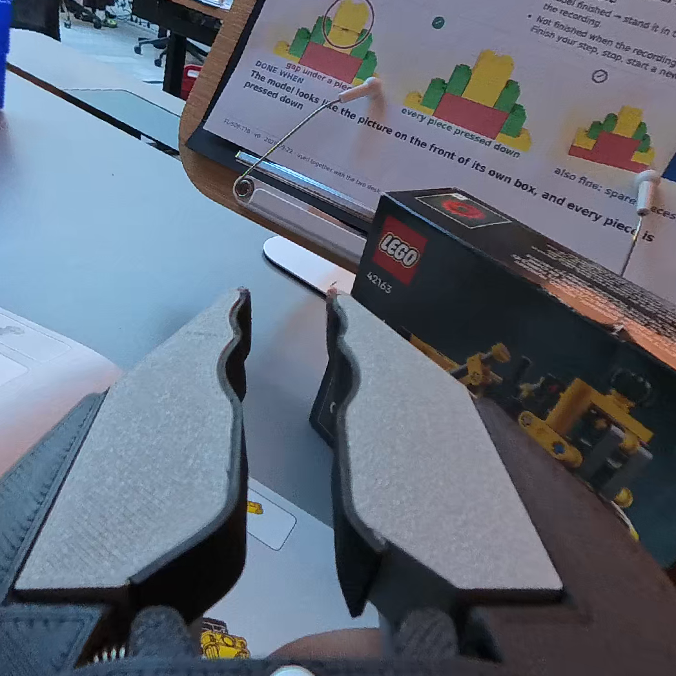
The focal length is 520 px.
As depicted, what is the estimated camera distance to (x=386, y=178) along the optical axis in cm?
29.1

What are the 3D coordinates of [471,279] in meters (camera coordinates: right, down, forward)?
(0.042, -0.019, 0.176)

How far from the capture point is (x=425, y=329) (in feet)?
0.641

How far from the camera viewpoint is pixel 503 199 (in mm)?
278

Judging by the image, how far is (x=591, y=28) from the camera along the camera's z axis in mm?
272

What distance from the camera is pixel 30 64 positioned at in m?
0.631

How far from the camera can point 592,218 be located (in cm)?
26.9

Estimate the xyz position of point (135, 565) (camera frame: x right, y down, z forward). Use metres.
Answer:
(-0.026, 0.029, 0.063)

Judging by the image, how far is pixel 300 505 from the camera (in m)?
0.218

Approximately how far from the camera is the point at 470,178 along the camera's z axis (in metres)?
0.282

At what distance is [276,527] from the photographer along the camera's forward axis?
201 millimetres

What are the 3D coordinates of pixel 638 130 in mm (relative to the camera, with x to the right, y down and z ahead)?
(141, -98, 266)
